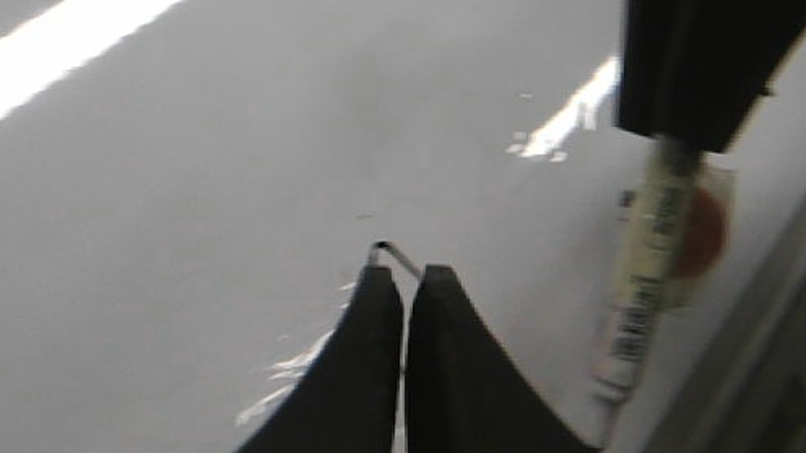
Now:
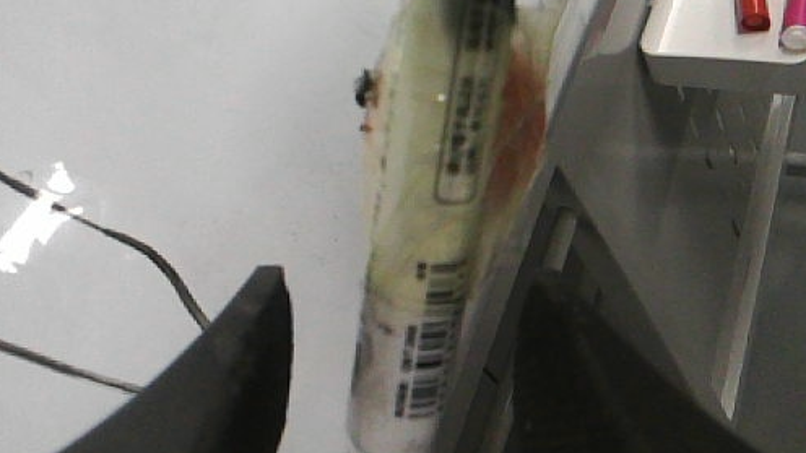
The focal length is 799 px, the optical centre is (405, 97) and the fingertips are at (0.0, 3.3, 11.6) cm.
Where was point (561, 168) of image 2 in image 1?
[799, 378]
